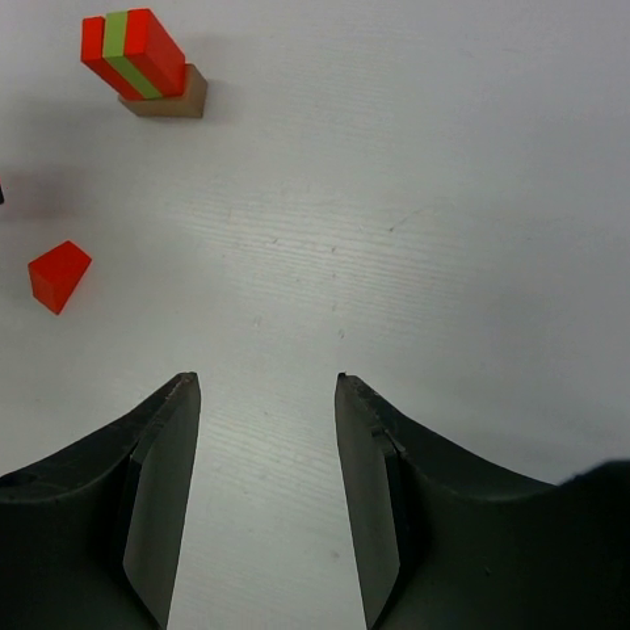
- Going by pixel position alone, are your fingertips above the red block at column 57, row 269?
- No.
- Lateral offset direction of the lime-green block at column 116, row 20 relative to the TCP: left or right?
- left
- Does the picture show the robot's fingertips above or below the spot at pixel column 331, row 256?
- The robot's fingertips appear below the spot at pixel column 331, row 256 in the picture.
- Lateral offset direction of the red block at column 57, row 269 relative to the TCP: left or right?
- left
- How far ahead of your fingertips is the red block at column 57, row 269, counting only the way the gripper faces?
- Looks like 6.4 inches.
